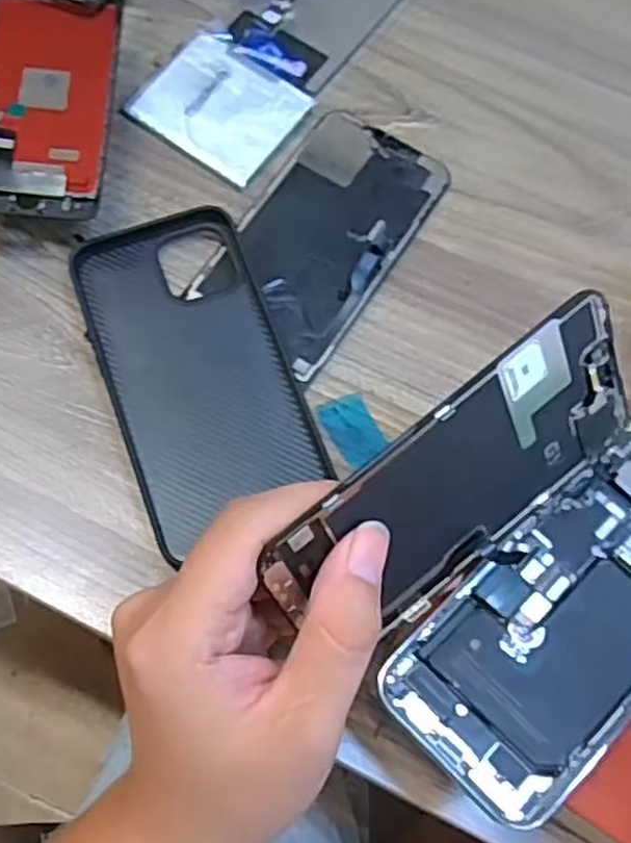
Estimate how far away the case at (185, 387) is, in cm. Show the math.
Endpoints: (81, 247), (193, 546)
Physical size ≈ 14.4 cm
Size in pixels = √((193 − 81)² + (546 − 247)²) = 319 px
Focal length ≈ 760 px
Distance = focal length × physical size / size in pixels = 760 × 14.4 / 319 = 34.3 cm
